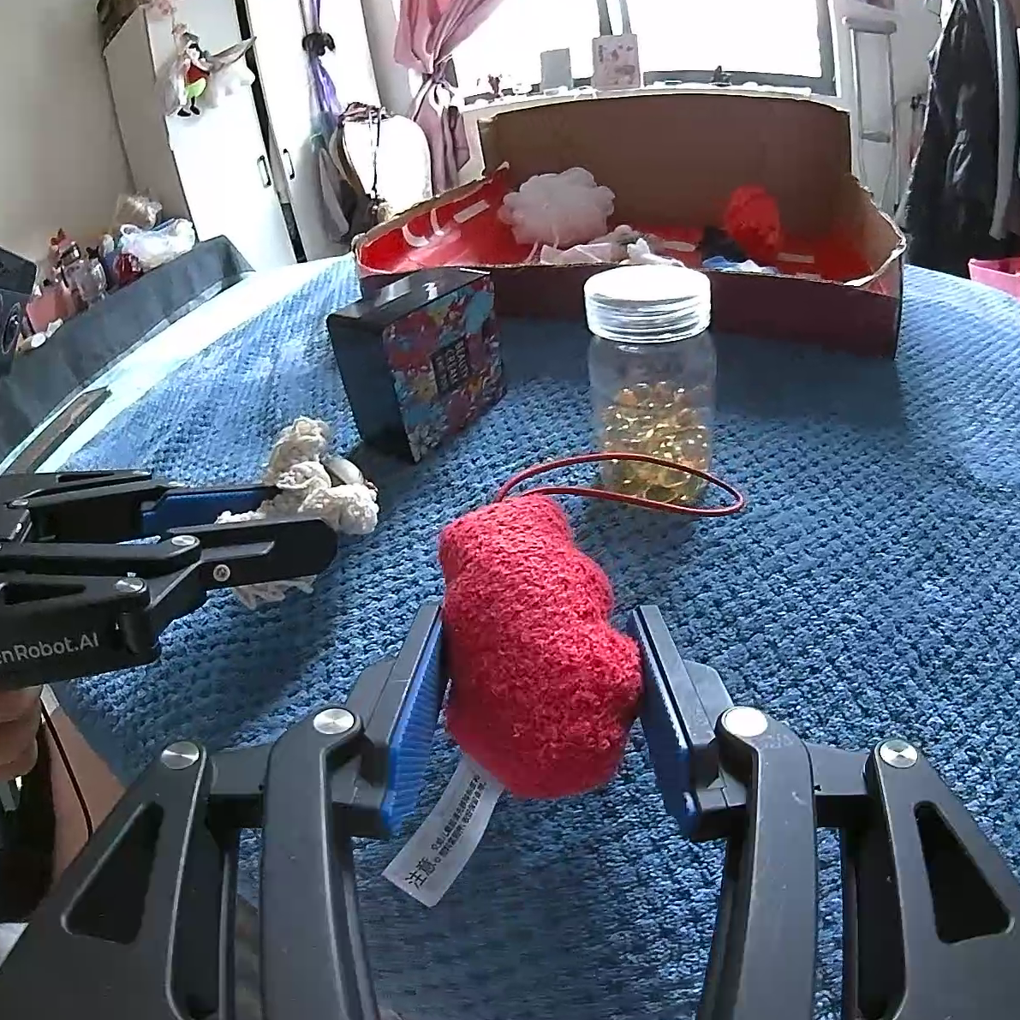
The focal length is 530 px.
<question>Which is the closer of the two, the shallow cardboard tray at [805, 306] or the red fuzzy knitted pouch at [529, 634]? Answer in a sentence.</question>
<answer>From the camera's viewpoint, the closer of the shallow cardboard tray at [805, 306] and the red fuzzy knitted pouch at [529, 634] is the red fuzzy knitted pouch.</answer>
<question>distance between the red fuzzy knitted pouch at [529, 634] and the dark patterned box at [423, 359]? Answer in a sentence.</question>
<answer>The red fuzzy knitted pouch at [529, 634] and the dark patterned box at [423, 359] sit about 14.5 cm from each other.</answer>
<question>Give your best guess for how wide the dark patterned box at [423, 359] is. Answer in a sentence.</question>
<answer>The breadth of the dark patterned box at [423, 359] is about 7.5 cm.</answer>
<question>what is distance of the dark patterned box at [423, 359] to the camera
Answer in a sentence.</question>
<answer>The range from the camera to the dark patterned box at [423, 359] is 21.1 cm.</answer>
